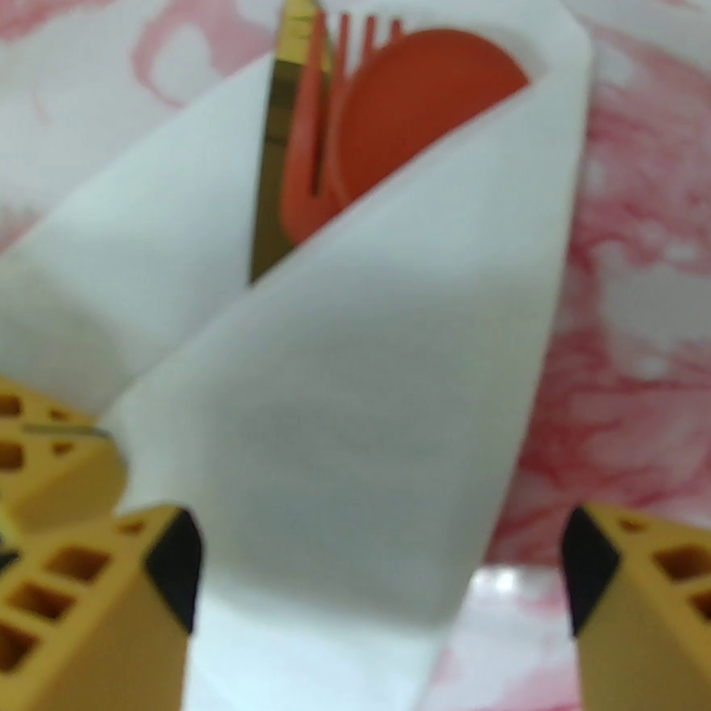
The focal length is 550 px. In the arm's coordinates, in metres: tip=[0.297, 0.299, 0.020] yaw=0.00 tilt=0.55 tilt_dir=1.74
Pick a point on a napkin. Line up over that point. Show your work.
Napkin: pixel (336, 419)
Where the gripper would land: (400, 520)
Gap right in the picture ≈ -0.013 m
Gap up in the picture ≈ 0.022 m
Picture right, in the arm's axes = (cos(yaw), sin(yaw)) = (cos(0.00), sin(0.00)) = (1.000, 0.000)
Picture up, in the arm's axes = (-sin(yaw), cos(yaw)) = (0.000, 1.000)
Move = gap right × picture right + gap up × picture up = -0.013 × (1.000, 0.000) + 0.022 × (0.000, 1.000) = (-0.013, 0.022) m
Target = tip + move = (0.297, 0.299) + (-0.013, 0.022) = (0.284, 0.321) m
Distance to move = √((-0.013)² + 0.022²) = 0.026 m
Already lined up (within 0.02 m)? 0.026 ≥ 0.02, so no
